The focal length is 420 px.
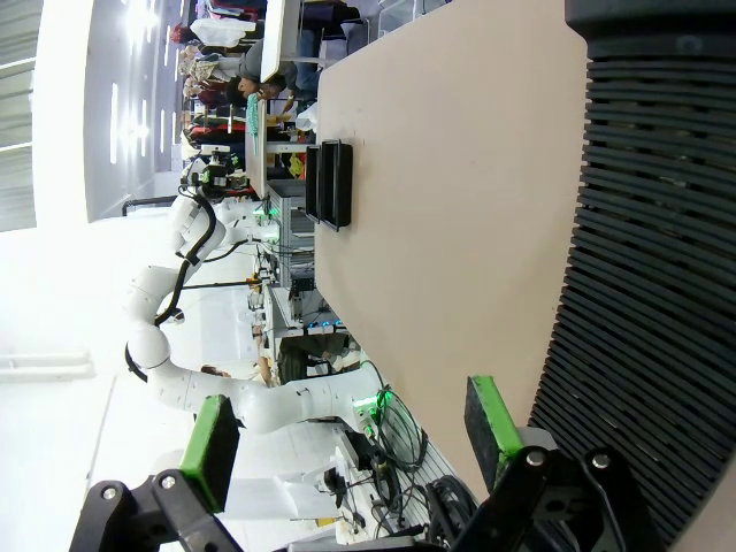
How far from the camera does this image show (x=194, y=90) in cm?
476.7

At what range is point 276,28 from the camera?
1.656m

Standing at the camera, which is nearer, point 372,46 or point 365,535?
point 372,46

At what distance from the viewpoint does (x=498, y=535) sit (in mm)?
76

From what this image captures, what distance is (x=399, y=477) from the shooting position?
1041 millimetres

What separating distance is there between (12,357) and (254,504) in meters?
4.385

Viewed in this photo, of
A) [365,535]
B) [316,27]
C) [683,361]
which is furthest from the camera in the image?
[316,27]

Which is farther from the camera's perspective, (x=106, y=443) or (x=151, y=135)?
(x=151, y=135)

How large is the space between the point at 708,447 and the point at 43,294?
4.948 metres

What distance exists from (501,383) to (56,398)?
15.768 ft

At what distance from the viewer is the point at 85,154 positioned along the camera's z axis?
11.085 feet

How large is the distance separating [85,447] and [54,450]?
34.1 cm

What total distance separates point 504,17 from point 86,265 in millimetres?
4465

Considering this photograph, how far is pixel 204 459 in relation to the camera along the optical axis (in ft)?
0.353

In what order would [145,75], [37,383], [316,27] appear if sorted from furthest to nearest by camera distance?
[145,75] > [37,383] > [316,27]

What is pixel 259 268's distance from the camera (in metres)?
2.920

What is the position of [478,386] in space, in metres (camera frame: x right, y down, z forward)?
(0.034, 0.032, 0.126)

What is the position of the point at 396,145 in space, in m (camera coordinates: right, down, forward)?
(0.040, -0.216, 0.613)

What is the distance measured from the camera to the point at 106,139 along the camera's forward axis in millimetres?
4013

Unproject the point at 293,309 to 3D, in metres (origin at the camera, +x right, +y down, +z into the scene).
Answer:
(-0.645, 0.200, 3.489)

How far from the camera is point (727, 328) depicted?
17.3 cm

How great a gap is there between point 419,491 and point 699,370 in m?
0.871

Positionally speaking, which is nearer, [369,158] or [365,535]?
[369,158]
